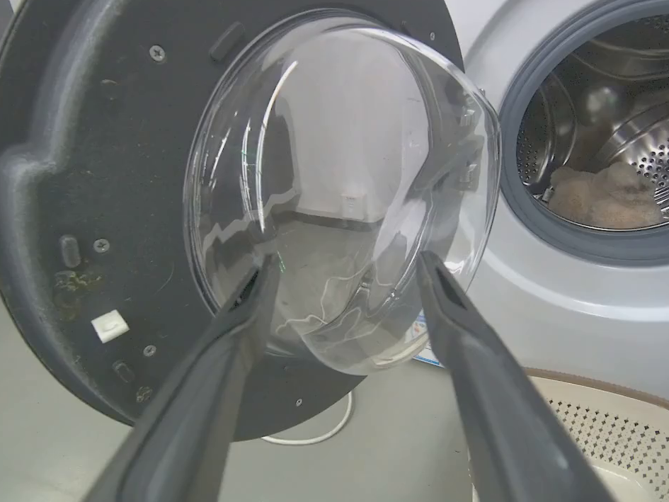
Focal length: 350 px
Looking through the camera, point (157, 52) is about 18 centimeters away.
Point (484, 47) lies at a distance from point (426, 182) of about 27 centimeters.
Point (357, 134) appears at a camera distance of 25 centimeters.
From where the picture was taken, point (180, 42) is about 19 centimeters away.
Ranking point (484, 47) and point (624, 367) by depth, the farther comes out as point (624, 367).
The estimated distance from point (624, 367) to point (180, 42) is 69 centimeters.
